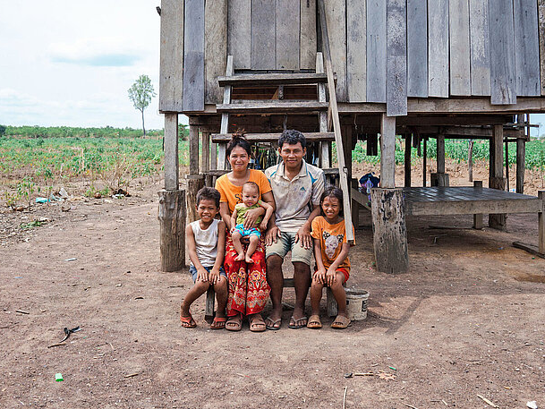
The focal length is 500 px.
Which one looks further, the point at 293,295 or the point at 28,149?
the point at 28,149

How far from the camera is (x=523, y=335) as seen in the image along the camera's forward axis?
3873mm

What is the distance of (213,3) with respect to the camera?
20.1 ft

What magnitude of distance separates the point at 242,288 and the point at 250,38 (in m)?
3.44

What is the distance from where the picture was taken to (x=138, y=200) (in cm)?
1453

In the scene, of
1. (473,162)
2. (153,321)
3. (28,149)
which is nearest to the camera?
(153,321)

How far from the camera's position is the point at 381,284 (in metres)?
5.69

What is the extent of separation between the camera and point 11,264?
6.53 m

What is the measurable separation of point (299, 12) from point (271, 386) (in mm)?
4836

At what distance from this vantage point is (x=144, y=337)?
387cm

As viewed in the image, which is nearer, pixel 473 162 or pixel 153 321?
pixel 153 321

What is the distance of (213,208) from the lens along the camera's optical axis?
4.17 metres

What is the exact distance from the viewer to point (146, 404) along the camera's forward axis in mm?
2778

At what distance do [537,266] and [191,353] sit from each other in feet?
17.3

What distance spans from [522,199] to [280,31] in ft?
13.7

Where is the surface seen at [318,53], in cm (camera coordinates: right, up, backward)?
(55, 181, -597)

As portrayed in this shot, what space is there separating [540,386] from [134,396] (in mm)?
2380

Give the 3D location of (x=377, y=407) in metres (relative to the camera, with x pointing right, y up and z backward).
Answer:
(0.57, -1.10, -2.71)

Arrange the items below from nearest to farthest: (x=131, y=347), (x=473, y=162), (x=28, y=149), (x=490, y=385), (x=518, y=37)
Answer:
1. (x=490, y=385)
2. (x=131, y=347)
3. (x=518, y=37)
4. (x=473, y=162)
5. (x=28, y=149)

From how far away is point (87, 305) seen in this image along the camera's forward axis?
16.0 ft

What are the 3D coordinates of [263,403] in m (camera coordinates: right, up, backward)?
(-0.05, -1.10, -2.77)

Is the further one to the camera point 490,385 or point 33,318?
point 33,318

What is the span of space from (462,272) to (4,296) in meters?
5.31
